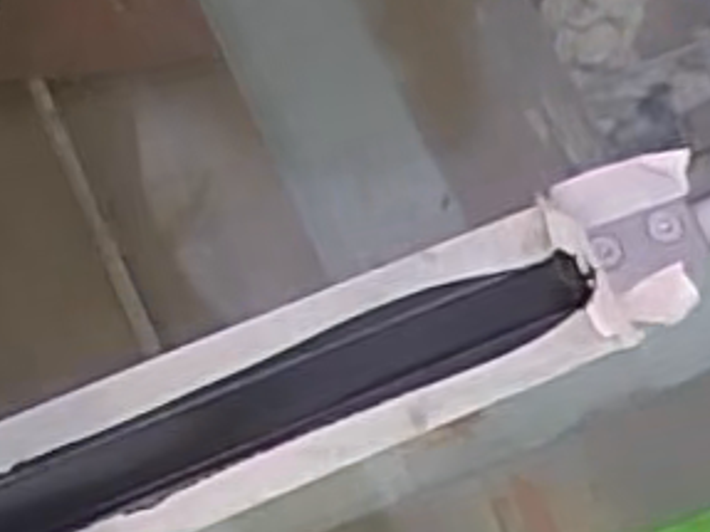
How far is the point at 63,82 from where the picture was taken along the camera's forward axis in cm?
119.7

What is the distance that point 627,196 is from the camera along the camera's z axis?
25.85 inches

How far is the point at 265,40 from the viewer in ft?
3.998

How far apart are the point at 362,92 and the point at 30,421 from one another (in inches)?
26.87

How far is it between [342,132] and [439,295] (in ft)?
1.945

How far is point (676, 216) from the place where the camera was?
0.657m

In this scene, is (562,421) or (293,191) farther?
(293,191)

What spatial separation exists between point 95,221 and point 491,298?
61.6cm

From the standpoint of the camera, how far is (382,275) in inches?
24.97

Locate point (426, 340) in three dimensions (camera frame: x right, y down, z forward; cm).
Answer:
(3.0, 3.2, 63.1)

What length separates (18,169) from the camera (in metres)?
1.219

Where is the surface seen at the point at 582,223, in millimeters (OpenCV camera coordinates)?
(96, -19, 640)

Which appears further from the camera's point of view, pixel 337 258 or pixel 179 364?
pixel 337 258

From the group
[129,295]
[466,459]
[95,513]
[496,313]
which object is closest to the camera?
[95,513]

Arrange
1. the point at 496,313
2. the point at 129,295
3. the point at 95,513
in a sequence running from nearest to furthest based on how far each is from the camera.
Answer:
1. the point at 95,513
2. the point at 496,313
3. the point at 129,295

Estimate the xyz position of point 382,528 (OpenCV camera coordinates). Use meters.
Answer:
(0.018, 0.200, 1.105)

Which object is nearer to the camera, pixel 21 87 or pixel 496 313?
pixel 496 313

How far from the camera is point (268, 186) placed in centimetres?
123.0

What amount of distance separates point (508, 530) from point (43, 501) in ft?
1.933

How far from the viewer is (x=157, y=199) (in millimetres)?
1183

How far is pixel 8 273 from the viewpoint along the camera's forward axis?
3.965 ft

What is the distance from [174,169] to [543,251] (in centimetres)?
59.2

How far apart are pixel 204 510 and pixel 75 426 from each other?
6.5cm
